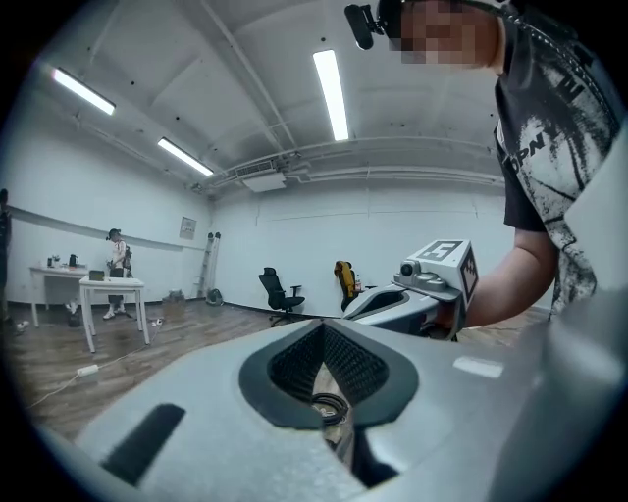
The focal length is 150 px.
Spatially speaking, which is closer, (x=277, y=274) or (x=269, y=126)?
(x=269, y=126)

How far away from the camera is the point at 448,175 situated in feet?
7.07

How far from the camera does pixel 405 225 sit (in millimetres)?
2671

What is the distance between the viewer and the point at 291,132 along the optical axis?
239.0cm

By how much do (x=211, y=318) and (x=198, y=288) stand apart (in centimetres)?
174.2

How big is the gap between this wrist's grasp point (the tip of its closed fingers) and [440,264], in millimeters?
156

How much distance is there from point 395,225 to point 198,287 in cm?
533.1

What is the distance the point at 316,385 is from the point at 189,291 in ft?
13.81

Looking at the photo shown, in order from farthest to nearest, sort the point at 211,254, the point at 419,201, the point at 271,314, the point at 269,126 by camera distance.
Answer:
the point at 211,254 → the point at 271,314 → the point at 419,201 → the point at 269,126

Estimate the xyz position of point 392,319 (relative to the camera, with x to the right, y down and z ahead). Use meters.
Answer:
(0.072, 0.070, 0.130)

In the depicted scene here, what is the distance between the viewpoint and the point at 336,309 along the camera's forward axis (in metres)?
2.81

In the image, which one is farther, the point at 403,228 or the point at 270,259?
the point at 270,259

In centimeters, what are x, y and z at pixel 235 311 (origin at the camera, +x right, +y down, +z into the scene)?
(-195.9, 148.3, 305.4)

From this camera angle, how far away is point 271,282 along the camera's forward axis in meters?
2.90

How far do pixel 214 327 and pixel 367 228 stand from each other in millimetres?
3365

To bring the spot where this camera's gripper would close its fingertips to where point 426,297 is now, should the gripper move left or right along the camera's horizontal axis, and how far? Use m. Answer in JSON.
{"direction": "right", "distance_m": 0.120}

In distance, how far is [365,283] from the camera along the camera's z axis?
272.4 cm

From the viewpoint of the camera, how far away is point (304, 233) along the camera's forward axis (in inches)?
124.14

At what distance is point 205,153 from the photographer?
2.48 metres

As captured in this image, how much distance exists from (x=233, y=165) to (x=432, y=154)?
463.2 centimetres

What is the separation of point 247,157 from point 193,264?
126.79 inches

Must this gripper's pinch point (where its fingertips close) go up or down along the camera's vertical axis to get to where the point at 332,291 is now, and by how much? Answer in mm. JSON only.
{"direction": "down", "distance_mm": 809}

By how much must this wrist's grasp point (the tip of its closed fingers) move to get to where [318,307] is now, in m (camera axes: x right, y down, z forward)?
(-0.029, 1.152, 2.779)

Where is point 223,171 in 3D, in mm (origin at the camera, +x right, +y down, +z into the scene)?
(-2098, -1691, 2682)

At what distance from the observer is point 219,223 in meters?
3.88

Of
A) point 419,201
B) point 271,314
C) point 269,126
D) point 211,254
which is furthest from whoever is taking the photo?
point 211,254
